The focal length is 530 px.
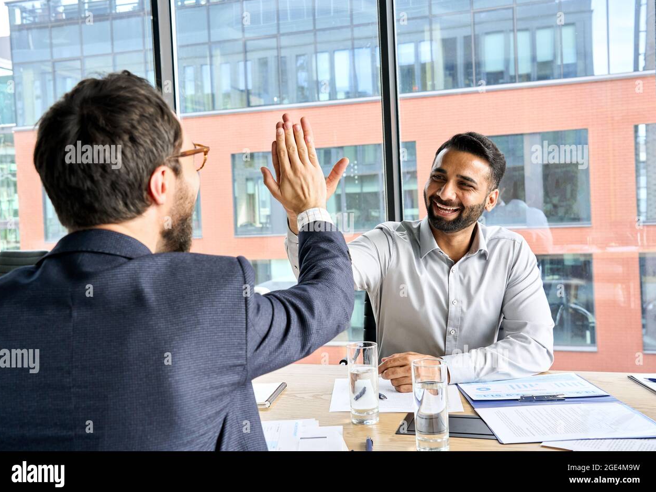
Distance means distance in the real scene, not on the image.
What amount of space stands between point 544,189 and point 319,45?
203 centimetres

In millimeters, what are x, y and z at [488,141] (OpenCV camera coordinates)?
(664, -435, 2213)

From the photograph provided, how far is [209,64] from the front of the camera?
4469mm

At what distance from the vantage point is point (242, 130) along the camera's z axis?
15.1 ft

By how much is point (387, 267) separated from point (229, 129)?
9.60 ft

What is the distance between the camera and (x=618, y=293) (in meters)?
3.97

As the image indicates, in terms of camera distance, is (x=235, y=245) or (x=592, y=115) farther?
(x=235, y=245)

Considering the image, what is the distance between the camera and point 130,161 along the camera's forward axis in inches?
34.3

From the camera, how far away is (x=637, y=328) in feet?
12.5

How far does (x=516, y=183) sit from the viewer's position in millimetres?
3845

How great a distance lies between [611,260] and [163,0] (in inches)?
145

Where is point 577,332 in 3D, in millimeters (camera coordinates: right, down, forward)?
(1917, 667, 4108)

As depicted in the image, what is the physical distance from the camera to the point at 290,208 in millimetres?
1119

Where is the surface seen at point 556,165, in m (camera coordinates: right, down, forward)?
(1.64, -0.58, 3.85)

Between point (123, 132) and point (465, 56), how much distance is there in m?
3.52

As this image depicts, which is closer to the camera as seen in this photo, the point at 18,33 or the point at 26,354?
the point at 26,354

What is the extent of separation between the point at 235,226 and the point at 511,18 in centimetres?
271

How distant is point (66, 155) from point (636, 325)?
4.04m

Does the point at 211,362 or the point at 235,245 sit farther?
the point at 235,245

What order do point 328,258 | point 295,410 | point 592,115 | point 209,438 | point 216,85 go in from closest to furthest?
point 209,438 < point 328,258 < point 295,410 < point 592,115 < point 216,85

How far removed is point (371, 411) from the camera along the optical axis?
1.28m

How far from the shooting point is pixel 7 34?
446cm
